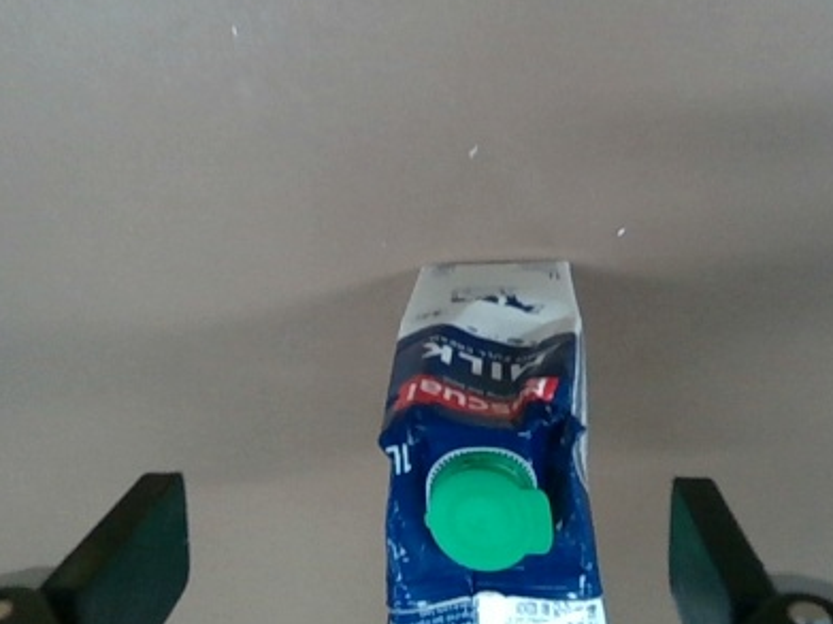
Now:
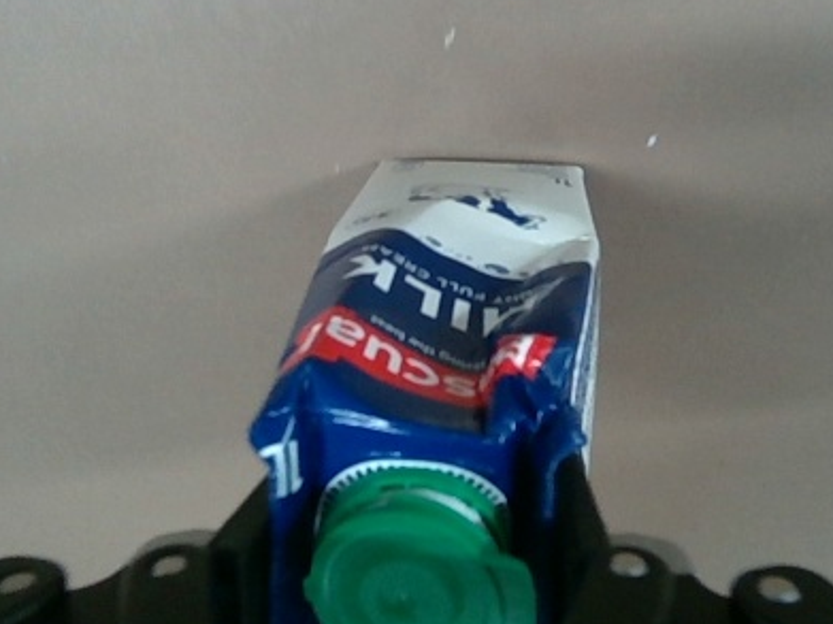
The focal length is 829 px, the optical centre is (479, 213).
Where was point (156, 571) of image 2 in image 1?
on the gripper
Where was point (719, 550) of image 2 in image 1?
hidden
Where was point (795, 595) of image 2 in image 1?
on the gripper
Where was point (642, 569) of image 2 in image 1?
on the gripper
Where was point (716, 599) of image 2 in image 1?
on the gripper
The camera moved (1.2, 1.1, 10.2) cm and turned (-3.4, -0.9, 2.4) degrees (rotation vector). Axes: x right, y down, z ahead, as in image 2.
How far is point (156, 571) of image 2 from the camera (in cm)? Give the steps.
In image 1: it moves with the camera, so can't triangulate
Depth by eye ≈ 11.4 cm
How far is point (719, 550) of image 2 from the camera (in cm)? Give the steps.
In image 1: hidden, so can't triangulate
Depth by eye ≈ 35.6 cm
